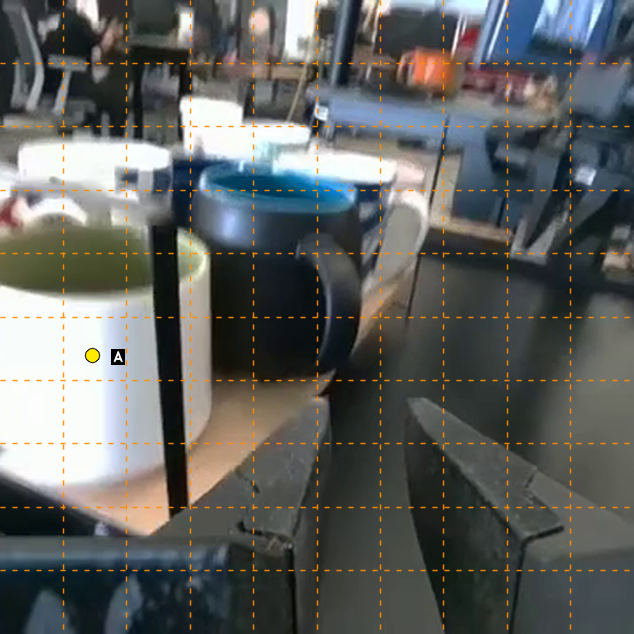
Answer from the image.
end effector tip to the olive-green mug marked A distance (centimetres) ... 13.9
